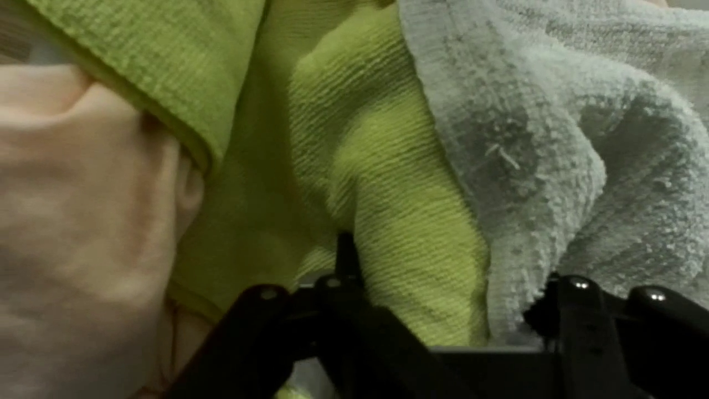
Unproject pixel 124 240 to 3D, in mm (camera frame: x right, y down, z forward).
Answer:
(-61, 10, 107)

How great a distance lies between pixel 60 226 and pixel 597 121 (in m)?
0.149

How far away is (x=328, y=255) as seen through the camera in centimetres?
14.9

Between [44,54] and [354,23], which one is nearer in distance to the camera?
[44,54]

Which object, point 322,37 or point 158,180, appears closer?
point 158,180

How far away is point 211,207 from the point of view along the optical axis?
15.4 cm

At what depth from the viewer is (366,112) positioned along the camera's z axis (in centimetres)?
13.0

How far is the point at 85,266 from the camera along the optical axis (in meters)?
0.101

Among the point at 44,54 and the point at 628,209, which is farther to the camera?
the point at 628,209

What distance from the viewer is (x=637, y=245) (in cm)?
13.7

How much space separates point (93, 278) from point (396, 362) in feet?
0.258

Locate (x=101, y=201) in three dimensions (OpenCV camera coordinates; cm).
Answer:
(-6.3, 0.0, 10.1)

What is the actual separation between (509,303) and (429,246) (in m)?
0.028

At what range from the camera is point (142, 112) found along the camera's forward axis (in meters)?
0.100

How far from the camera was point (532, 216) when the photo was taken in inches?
4.46

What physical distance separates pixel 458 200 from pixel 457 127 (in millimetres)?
21

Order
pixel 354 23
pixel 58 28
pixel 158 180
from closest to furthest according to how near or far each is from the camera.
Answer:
pixel 58 28, pixel 158 180, pixel 354 23

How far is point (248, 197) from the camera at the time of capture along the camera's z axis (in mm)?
157

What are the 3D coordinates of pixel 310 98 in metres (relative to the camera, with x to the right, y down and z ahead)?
(-0.015, -0.033, 0.132)

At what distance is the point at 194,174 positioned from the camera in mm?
120

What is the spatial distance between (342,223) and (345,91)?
0.044 meters

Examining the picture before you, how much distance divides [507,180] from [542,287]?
3.2cm

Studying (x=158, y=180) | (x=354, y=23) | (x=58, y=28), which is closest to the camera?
(x=58, y=28)
